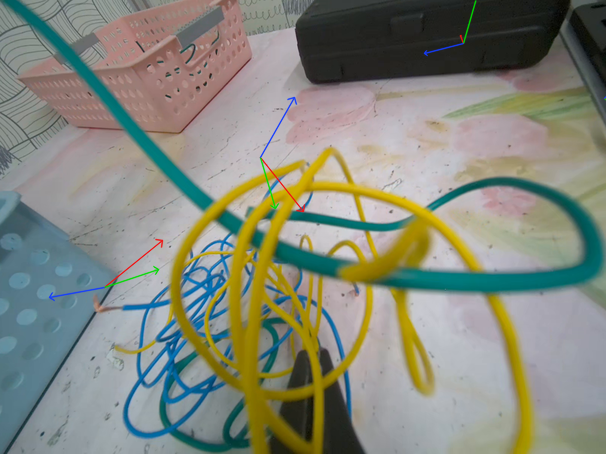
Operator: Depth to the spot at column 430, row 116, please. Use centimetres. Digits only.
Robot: 21.7
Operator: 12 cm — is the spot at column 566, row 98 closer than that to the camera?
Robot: no
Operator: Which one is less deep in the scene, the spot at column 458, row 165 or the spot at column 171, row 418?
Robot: spot at column 171, row 418
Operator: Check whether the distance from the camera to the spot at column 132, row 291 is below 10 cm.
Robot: no
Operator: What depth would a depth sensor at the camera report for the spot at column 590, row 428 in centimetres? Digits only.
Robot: 9.5
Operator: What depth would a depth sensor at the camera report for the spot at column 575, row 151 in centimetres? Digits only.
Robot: 16.0
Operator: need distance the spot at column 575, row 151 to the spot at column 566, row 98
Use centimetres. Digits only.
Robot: 5.8
